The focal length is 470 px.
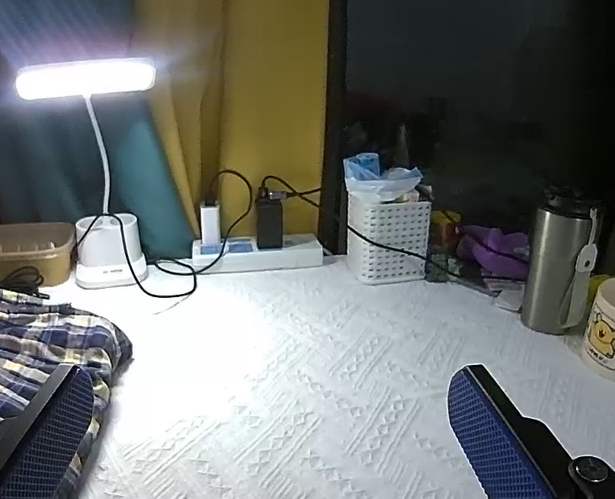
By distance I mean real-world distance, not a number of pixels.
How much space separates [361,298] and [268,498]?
33.1 cm

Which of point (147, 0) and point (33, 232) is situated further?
point (33, 232)

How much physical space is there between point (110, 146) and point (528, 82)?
0.641 meters

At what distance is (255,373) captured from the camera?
455mm

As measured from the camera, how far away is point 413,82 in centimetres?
65.9

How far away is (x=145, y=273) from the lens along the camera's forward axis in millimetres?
636

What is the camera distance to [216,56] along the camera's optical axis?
59.1 cm

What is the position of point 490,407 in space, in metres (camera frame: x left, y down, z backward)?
(-0.038, 0.032, -0.088)

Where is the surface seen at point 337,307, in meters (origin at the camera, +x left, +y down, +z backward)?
(-0.037, 0.072, -0.581)

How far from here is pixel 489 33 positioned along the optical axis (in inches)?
24.89

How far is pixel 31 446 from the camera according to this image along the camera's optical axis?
2.88 inches

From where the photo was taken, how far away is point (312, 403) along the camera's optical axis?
0.419 meters

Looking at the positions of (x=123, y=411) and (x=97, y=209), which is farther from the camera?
(x=97, y=209)

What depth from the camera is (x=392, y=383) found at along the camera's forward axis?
0.444m

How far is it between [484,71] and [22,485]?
2.447 feet

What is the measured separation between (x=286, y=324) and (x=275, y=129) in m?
0.274

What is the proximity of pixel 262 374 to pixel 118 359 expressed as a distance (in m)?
0.147

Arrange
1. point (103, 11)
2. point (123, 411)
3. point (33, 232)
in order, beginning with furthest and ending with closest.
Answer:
point (33, 232), point (103, 11), point (123, 411)

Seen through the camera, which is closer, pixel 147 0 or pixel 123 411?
pixel 123 411

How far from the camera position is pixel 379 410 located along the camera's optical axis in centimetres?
40.9

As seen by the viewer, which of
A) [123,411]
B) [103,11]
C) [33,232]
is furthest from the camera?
[33,232]

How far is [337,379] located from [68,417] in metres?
0.382

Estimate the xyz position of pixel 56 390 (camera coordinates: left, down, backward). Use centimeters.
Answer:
(5.4, 3.1, -8.8)
